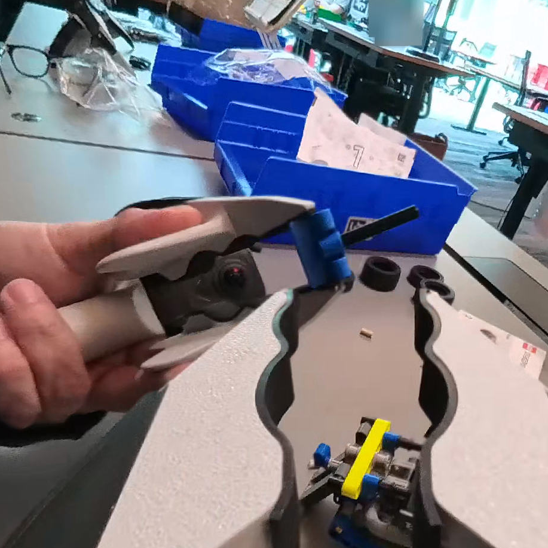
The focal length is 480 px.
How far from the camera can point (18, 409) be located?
19.9 centimetres

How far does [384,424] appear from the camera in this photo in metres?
0.260

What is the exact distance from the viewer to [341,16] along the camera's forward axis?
4.459m

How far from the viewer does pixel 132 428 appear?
0.287 feet

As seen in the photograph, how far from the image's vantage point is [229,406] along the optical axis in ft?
0.294

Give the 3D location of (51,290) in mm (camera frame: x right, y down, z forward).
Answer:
(-91, 10, 225)

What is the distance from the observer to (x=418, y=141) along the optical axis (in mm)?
3606

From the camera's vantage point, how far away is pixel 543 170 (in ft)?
7.728

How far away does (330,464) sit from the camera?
0.851 feet

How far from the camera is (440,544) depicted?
64 millimetres
